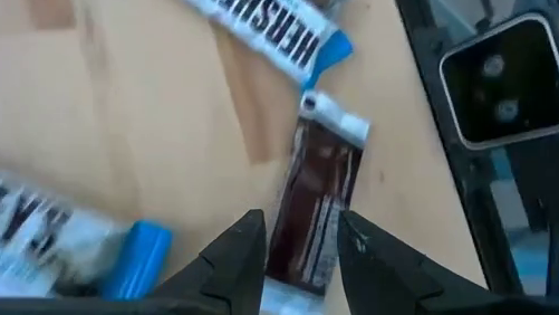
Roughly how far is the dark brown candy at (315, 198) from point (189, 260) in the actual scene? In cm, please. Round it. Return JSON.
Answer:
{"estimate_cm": 5}
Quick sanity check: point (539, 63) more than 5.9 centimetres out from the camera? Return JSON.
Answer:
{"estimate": true}
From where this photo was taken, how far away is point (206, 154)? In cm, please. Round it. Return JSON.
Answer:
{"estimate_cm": 12}
